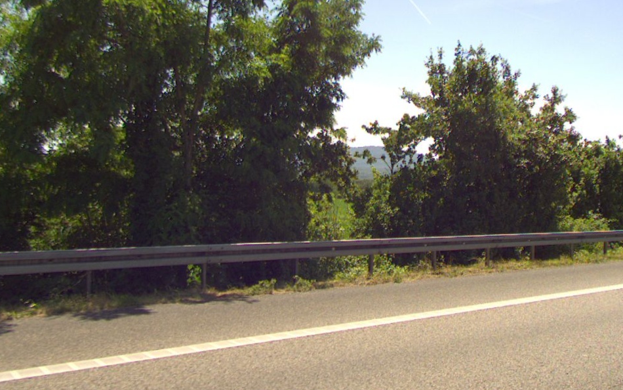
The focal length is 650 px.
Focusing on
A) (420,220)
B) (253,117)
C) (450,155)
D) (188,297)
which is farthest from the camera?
(450,155)

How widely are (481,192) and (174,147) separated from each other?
966cm

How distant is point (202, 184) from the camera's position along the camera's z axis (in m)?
14.1

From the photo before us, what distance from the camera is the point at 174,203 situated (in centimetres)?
1265

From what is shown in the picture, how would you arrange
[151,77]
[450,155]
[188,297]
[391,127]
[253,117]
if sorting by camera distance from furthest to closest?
[450,155] > [391,127] > [253,117] > [151,77] > [188,297]

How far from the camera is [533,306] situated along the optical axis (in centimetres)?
941

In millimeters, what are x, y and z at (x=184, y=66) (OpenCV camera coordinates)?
(-2717, -2641, 13987)

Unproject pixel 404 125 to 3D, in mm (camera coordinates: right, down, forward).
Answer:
(2755, -2004, 19451)

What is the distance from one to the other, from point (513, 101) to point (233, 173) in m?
10.4

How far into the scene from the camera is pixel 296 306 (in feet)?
30.3

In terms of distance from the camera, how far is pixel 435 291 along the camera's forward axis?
10.9 m

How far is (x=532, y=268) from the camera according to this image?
1510 centimetres

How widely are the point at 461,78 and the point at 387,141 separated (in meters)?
3.05

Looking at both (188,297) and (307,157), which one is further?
(307,157)

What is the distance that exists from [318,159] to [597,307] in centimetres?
769

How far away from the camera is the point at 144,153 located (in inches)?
510

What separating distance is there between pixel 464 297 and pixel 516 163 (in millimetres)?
11158

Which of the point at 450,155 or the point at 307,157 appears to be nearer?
the point at 307,157

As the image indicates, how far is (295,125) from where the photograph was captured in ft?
48.9

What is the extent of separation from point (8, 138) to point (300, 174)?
7.20 metres

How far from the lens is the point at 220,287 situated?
1136 centimetres

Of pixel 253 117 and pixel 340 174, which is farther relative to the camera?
pixel 340 174

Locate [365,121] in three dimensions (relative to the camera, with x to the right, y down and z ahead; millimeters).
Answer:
(1650, -2162, 19950)
